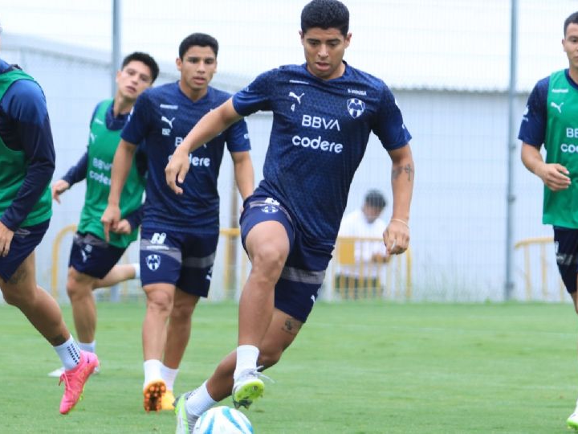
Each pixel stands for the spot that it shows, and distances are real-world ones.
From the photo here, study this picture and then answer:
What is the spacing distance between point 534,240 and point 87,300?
18.9m

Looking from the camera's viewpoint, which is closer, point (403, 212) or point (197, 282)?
point (403, 212)

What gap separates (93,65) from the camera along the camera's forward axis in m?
33.5

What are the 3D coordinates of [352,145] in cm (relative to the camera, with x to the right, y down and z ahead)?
(30, -33, 1320)

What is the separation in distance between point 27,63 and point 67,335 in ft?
57.0

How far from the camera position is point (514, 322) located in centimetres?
2957

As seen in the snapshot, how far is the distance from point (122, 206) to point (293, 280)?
22.7ft

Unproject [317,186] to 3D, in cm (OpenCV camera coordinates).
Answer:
(13, -14, 1306)

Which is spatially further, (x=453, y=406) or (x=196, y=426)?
(x=453, y=406)

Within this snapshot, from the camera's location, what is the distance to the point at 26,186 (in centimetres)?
1396

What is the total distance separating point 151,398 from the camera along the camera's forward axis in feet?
48.4

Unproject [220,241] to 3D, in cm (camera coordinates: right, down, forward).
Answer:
(-86, 31, 3537)

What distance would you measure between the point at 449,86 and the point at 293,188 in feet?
77.2

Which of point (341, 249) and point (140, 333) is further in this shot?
point (341, 249)

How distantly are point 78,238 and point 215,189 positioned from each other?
3164mm

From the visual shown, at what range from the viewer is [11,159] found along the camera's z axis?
14.3 m

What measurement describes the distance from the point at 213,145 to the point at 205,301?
17.6m

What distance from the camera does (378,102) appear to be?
1327 cm

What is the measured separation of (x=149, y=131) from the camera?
17.2 metres

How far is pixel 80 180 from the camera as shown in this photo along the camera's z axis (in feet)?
69.7

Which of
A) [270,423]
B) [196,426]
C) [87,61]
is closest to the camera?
[196,426]

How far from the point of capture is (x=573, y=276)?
15.7 metres

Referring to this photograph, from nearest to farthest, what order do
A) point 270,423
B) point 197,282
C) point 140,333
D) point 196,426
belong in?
point 196,426, point 270,423, point 197,282, point 140,333
